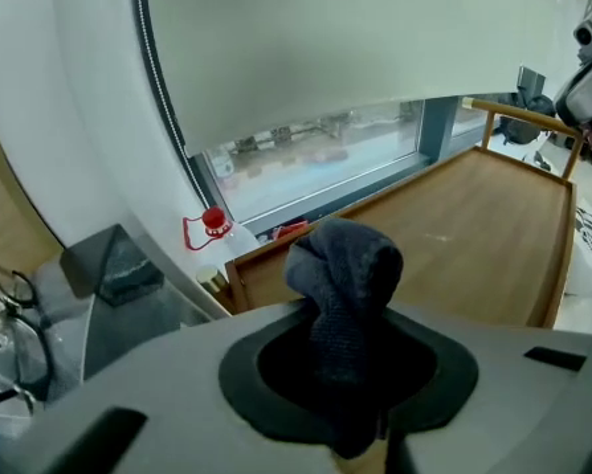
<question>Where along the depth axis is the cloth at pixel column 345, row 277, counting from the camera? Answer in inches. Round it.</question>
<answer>3 in</answer>
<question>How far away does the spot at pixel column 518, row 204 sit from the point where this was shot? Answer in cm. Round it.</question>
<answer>22 cm</answer>
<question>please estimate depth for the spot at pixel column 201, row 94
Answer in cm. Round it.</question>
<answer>28 cm</answer>
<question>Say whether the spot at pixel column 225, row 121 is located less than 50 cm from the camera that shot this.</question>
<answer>yep</answer>
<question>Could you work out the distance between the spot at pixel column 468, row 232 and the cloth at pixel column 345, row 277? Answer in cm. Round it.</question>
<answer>27 cm</answer>
